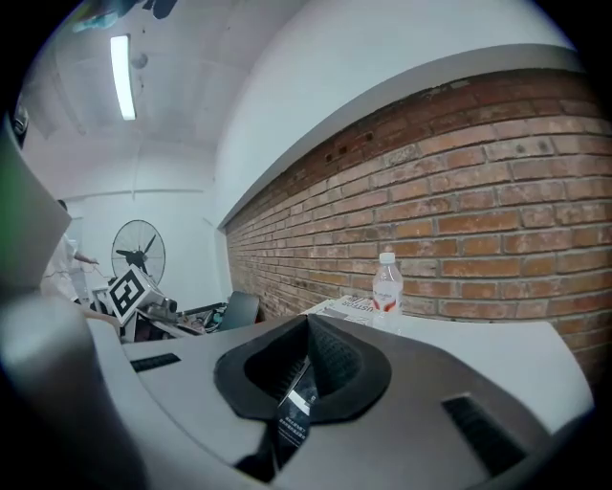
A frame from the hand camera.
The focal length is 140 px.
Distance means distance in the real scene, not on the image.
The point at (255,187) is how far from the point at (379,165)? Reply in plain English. The vector from the point at (379,165) to the point at (255,187) has a length of 78.7 cm.
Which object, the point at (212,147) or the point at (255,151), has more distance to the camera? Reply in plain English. Of the point at (212,147) and the point at (255,151), the one sitting further away is the point at (212,147).
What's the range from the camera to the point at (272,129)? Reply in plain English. Measured from the camera, the point at (272,129) is 65.2 cm away.
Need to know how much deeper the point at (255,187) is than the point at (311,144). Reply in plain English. Seen from the camera, the point at (255,187) lies further off than the point at (311,144) by about 37.5 cm.
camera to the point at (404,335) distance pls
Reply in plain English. The range from the camera to the point at (404,335) is 30.0 cm.
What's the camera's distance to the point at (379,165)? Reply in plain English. In this image, the depth of the point at (379,165) is roughly 42.4 cm.
